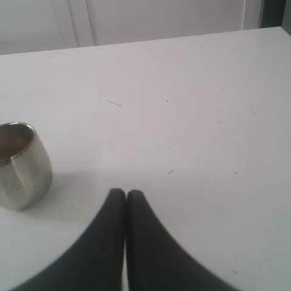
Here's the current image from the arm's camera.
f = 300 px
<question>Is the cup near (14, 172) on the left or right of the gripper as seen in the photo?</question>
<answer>left</answer>
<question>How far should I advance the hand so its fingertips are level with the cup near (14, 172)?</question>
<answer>16.3 centimeters</answer>
